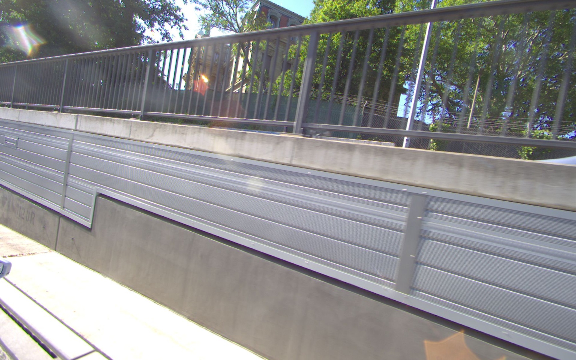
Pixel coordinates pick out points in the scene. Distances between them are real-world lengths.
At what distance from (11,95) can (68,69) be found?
2.60 meters

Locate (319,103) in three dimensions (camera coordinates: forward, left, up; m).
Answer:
(2.61, -0.26, 0.72)

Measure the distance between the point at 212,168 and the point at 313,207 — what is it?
1.18 metres

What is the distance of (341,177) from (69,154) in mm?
4380

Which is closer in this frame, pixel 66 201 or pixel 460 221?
pixel 460 221

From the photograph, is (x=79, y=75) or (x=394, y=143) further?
(x=394, y=143)

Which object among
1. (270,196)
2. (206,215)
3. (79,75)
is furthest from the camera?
(79,75)

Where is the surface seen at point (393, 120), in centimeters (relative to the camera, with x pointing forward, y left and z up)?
(216, -76, 48)

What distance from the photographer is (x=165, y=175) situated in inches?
131

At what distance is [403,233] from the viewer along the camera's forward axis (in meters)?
2.00

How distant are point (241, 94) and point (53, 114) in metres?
4.02

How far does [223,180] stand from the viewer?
9.39ft

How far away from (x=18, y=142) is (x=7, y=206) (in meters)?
1.21

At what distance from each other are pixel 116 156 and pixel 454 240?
12.8 ft

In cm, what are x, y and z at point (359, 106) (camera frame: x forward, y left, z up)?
(243, -58, 64)

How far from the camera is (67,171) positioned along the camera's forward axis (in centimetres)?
448

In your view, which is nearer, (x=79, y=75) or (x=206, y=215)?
(x=206, y=215)

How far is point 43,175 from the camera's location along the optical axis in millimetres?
4933

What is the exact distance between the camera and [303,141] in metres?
2.50

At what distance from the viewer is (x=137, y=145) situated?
362cm

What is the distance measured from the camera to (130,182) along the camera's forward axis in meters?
3.65

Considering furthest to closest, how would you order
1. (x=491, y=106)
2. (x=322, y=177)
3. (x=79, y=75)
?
1. (x=79, y=75)
2. (x=322, y=177)
3. (x=491, y=106)

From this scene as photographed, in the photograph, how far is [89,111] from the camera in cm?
464
